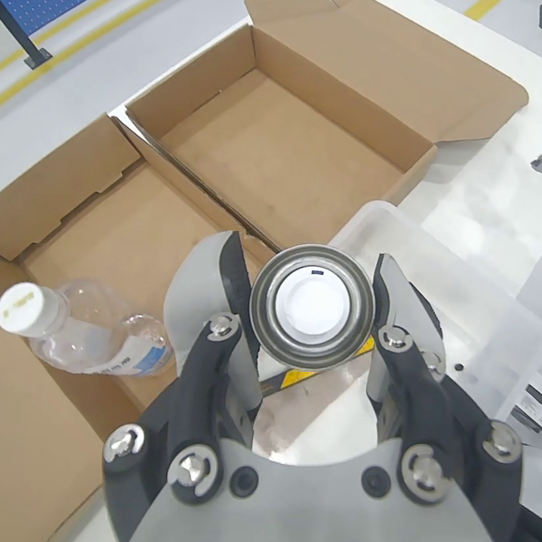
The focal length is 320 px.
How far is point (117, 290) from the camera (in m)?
0.365
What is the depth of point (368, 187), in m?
0.413
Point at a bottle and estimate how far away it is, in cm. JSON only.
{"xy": [81, 326], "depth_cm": 20.6}
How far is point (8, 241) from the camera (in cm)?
35.4
